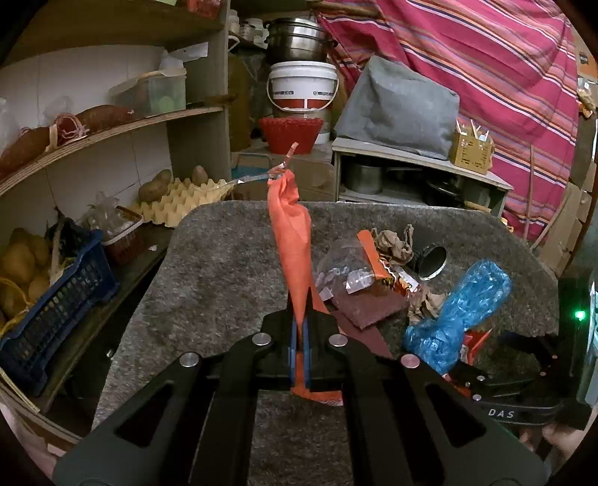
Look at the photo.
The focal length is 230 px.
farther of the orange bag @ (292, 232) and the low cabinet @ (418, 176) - the low cabinet
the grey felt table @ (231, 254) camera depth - 32.1 cm
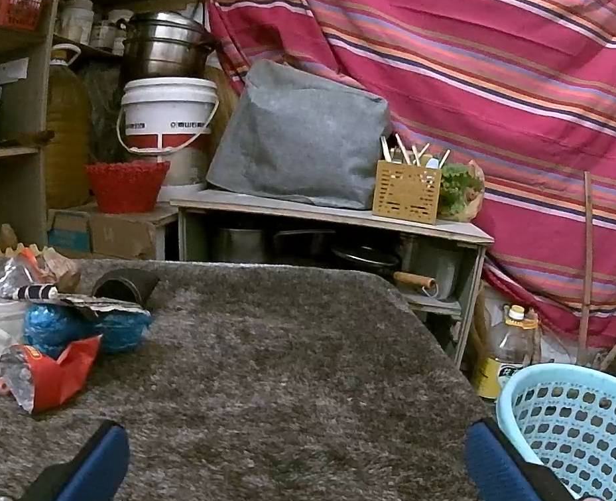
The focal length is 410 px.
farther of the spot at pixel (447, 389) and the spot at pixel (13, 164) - the spot at pixel (13, 164)
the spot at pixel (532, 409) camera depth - 37.1 cm
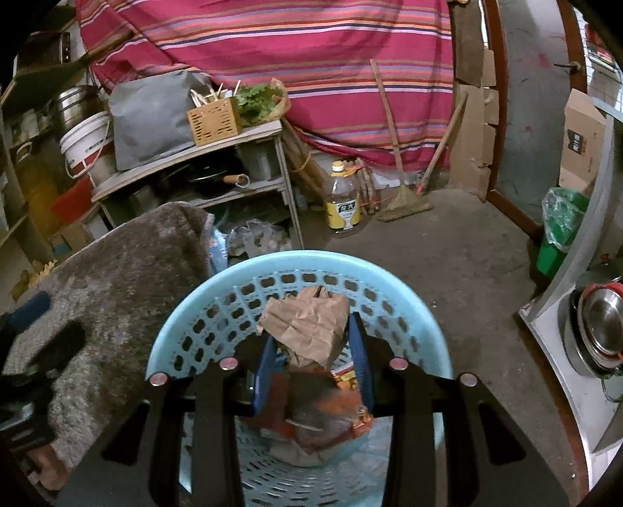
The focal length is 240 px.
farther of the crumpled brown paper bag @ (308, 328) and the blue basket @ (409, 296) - the blue basket
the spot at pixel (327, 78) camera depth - 87.9 cm
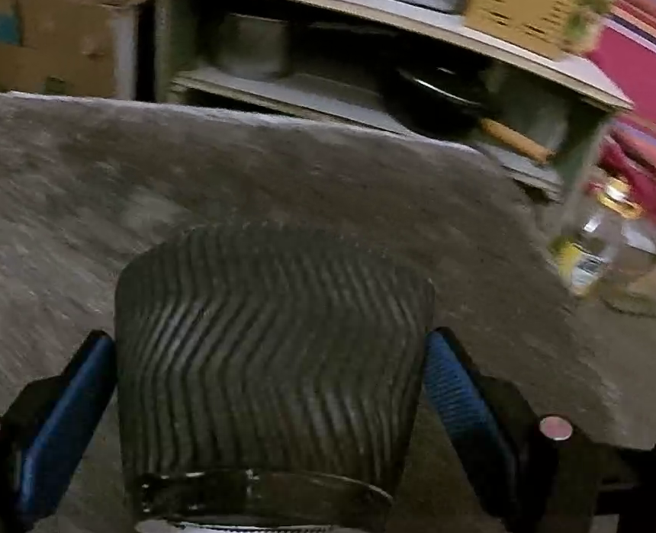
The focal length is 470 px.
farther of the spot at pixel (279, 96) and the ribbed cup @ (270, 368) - the spot at pixel (279, 96)
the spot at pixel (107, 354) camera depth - 10.0 cm
